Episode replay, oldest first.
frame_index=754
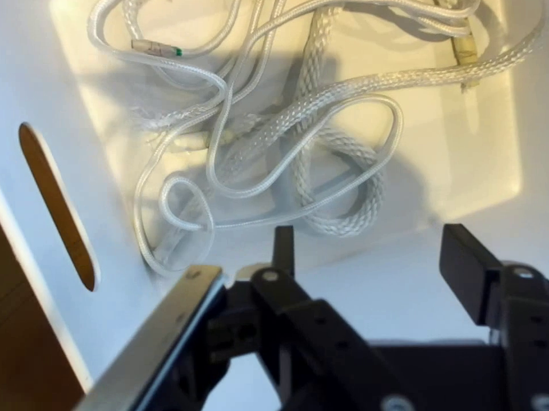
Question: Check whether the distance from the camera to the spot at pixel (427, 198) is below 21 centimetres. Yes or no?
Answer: no

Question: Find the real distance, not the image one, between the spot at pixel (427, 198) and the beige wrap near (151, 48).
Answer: roughly 27.0 centimetres

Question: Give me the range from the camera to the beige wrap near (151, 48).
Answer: 32.1 centimetres.

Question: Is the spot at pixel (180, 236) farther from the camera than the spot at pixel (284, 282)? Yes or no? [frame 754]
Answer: yes

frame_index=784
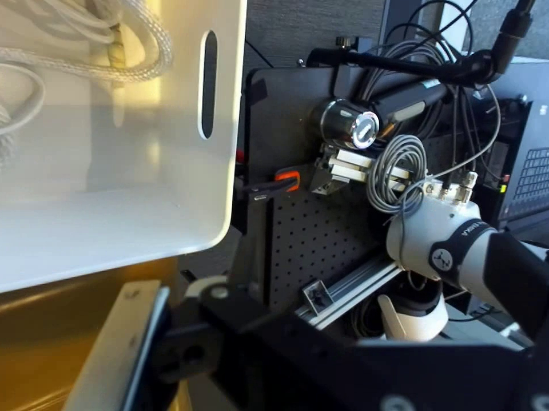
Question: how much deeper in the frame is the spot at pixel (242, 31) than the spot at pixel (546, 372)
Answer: Just about 28.4 centimetres.

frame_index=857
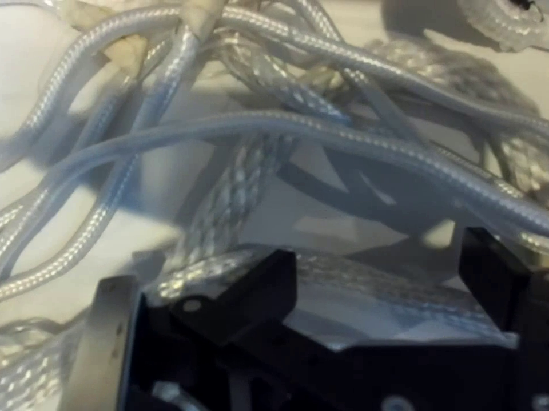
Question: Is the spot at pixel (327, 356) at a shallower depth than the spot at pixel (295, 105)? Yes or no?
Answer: yes

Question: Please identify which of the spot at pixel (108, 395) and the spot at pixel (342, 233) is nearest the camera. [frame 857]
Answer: The spot at pixel (108, 395) is closer to the camera.

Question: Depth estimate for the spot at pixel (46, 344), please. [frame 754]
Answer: Looks like 27.9 centimetres.

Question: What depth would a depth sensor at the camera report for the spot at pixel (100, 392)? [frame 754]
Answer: Close to 8.3 centimetres.

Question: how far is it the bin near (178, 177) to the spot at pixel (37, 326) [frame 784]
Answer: That's roughly 24.2 centimetres.

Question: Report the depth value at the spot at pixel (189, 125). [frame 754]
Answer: About 34.2 centimetres from the camera.

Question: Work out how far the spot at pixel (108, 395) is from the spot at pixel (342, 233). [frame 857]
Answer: Close to 11.8 centimetres.

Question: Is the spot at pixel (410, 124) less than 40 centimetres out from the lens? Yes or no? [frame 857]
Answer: yes

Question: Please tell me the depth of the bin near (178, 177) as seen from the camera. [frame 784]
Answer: Somewhere near 47.4 centimetres.

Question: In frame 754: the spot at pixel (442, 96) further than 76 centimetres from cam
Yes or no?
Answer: no

